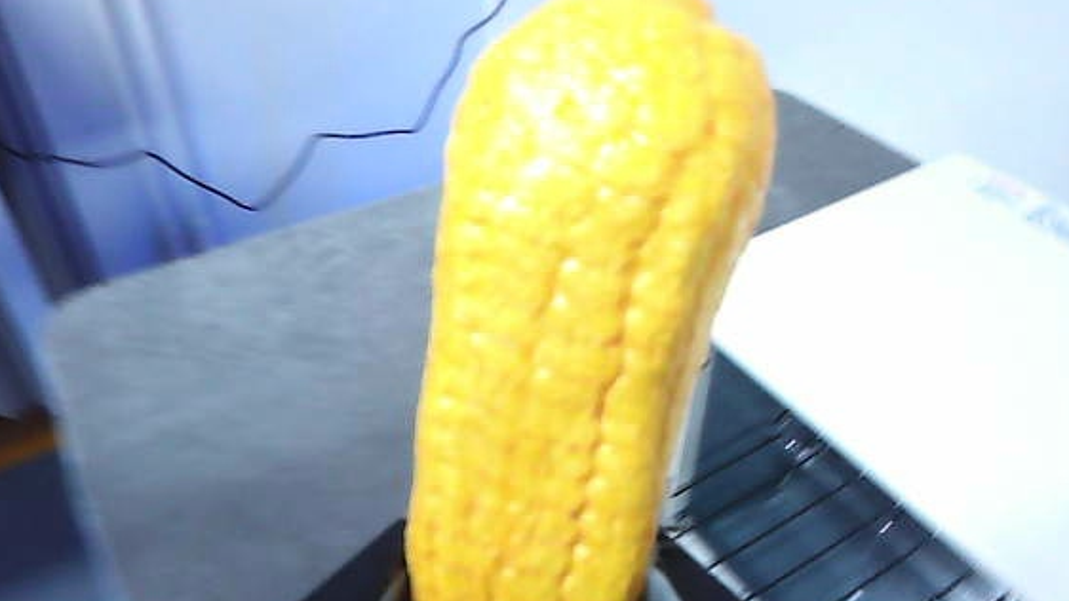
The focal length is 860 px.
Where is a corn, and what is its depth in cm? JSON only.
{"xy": [579, 396], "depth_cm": 9.3}
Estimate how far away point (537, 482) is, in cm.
9.6
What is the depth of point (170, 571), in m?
0.510
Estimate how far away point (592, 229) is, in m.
0.087
